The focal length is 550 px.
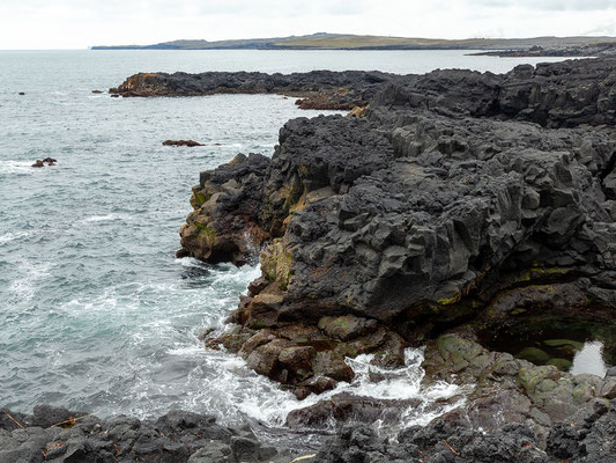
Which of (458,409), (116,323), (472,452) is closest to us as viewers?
(472,452)

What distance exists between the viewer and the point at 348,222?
2658 cm

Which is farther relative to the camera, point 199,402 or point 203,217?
point 203,217

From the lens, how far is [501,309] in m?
27.0

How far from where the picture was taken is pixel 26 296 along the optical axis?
102ft

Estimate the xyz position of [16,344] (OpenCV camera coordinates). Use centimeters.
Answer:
(-1403, 543, 2651)

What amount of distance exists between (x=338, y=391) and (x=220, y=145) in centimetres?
5956

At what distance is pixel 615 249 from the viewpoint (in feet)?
94.8

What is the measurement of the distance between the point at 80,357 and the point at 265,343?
872 centimetres

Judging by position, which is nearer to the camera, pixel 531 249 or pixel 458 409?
pixel 458 409

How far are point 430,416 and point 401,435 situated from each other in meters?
4.22

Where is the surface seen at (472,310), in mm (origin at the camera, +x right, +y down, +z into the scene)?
(7828, 3777, 26466)

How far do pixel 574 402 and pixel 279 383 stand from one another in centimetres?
1089

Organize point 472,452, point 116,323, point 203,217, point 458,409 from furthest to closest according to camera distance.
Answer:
point 203,217 > point 116,323 > point 458,409 > point 472,452

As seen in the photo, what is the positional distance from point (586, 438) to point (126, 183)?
1986 inches

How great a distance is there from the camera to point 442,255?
2448 cm

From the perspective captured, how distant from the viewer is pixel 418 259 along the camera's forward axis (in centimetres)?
2387

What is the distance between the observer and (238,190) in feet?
126

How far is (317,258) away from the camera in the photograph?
86.3 feet

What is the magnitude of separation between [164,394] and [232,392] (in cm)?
283

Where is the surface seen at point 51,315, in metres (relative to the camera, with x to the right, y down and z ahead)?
(-13.60, 4.44, 29.19)

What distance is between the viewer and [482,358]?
887 inches
